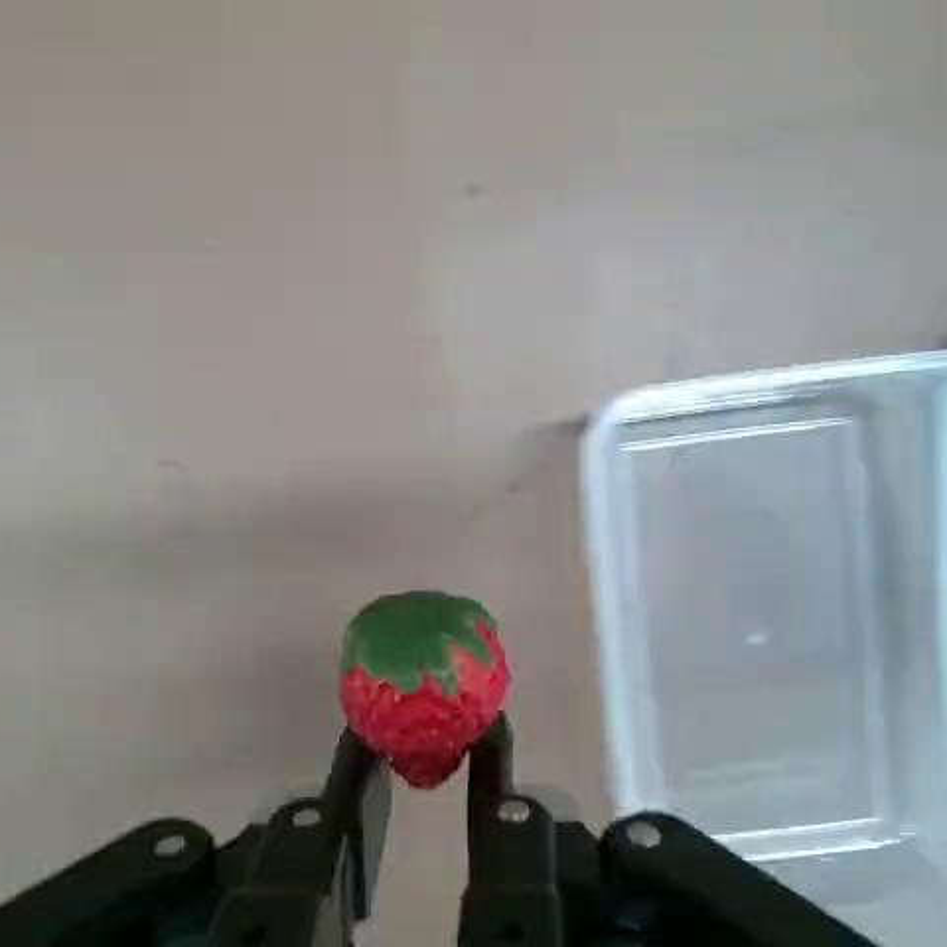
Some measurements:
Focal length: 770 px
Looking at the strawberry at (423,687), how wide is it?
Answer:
33 millimeters
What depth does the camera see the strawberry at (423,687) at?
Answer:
133 millimeters
